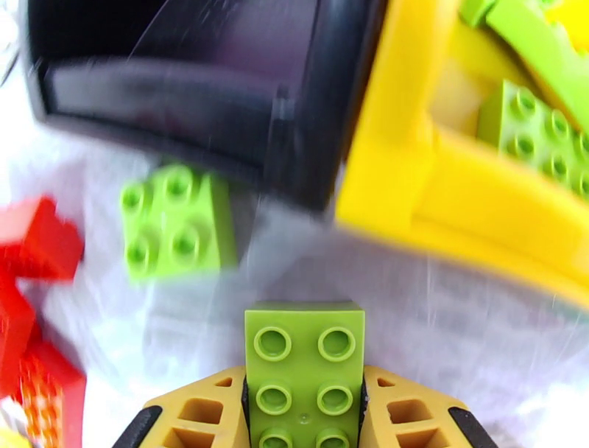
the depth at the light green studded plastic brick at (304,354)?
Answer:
About 0.074 meters.
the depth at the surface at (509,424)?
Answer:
About 0.085 meters.
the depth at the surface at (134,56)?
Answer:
About 0.109 meters.
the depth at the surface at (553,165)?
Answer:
About 0.069 meters.
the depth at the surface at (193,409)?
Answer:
About 0.065 meters.
